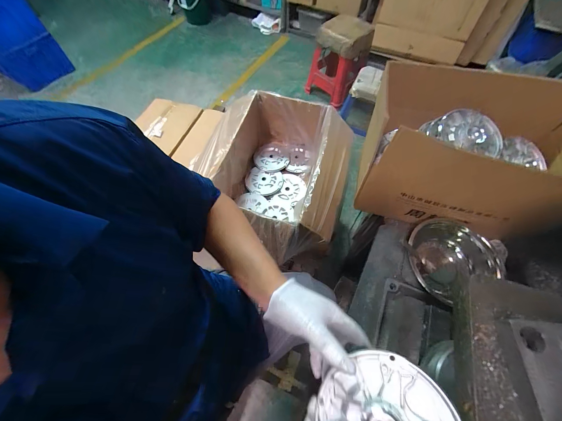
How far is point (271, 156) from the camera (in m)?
0.927
